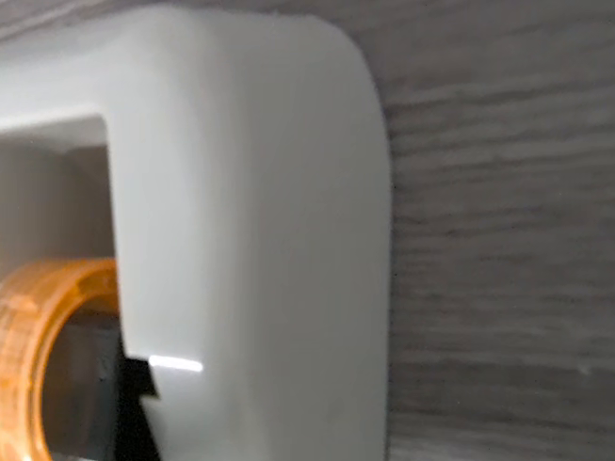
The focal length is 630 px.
> Say which is nearer to the lens: pixel (x=602, y=429) or pixel (x=172, y=86).
pixel (x=172, y=86)
> Measure how far pixel (x=526, y=148) and pixel (x=602, y=429) are from each other. Roughly is fine. Spell it out.
four centimetres
> How far would I have to move to get from pixel (x=412, y=347) to pixel (x=561, y=40) in a straight line? Roughly is fine. Spell it out.
five centimetres
